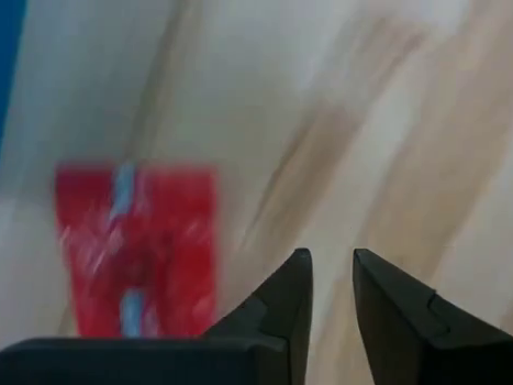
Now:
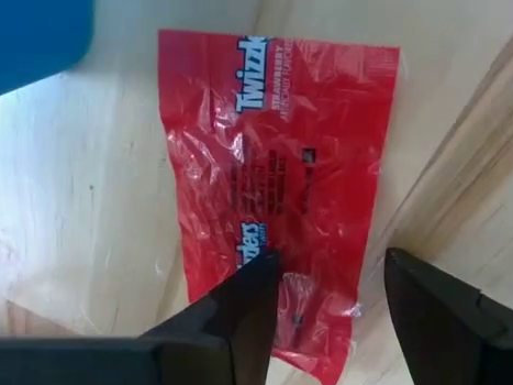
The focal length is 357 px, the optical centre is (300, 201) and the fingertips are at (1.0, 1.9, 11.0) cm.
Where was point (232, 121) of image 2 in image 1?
[111, 221]
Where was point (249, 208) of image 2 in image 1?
[126, 279]
